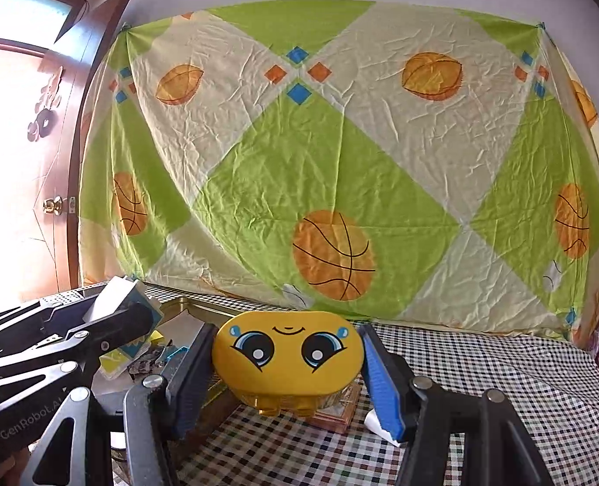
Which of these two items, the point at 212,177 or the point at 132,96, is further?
the point at 132,96

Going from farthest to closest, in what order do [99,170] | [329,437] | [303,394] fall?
[99,170] > [329,437] > [303,394]

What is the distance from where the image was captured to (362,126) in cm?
44.6

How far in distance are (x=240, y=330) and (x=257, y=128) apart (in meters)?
0.47

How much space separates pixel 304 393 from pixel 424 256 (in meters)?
0.42

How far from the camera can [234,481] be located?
140 mm

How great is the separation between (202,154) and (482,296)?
627 mm

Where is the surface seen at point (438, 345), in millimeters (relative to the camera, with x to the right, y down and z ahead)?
(245, 174, 396)

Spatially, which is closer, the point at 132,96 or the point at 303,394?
the point at 303,394

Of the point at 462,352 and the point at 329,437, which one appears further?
the point at 462,352

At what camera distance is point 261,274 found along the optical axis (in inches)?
20.90

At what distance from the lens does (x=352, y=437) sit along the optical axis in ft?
0.67

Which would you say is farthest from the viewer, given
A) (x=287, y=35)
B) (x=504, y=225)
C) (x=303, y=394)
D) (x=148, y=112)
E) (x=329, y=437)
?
(x=148, y=112)

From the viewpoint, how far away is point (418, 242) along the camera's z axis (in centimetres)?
44.1

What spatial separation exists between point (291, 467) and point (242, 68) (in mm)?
660

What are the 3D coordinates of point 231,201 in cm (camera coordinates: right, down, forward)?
(-13.2, -8.2, 51.1)

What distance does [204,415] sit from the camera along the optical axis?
0.18 metres

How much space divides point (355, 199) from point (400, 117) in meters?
0.18

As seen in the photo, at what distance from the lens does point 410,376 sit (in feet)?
0.26

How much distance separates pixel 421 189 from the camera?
43.3 cm

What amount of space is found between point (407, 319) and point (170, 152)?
0.61 m

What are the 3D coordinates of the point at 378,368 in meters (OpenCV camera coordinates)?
(0.029, 0.045, 0.086)

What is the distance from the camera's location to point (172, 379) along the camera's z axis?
0.236ft
